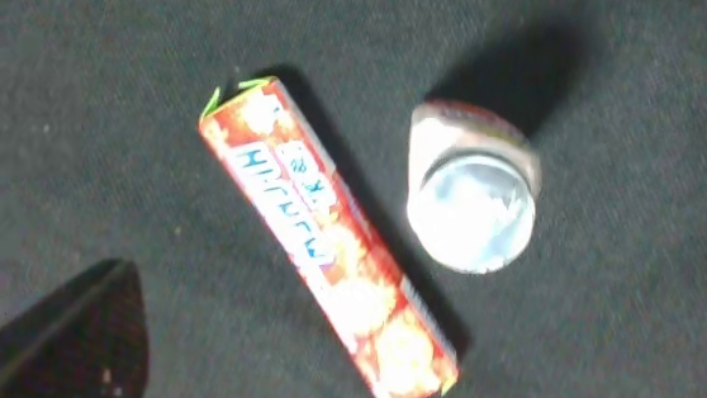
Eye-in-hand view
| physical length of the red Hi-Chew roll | 12.7 centimeters. |
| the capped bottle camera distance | 19.6 centimeters. |
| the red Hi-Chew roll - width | 2.9 centimeters. |
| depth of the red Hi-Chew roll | 26.7 centimeters. |
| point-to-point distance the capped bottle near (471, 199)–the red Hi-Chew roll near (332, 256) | 8.7 centimeters. |
